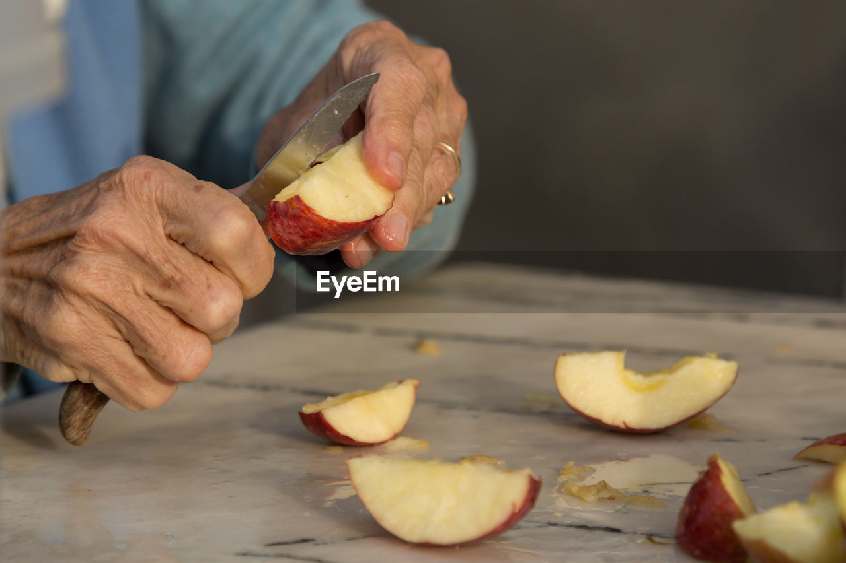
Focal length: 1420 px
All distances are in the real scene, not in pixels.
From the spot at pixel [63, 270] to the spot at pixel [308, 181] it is 3.6 inches.
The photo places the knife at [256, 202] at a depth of 20.5 inches.
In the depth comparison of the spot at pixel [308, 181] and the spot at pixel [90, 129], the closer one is the spot at pixel [308, 181].
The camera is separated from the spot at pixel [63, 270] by 19.5 inches.
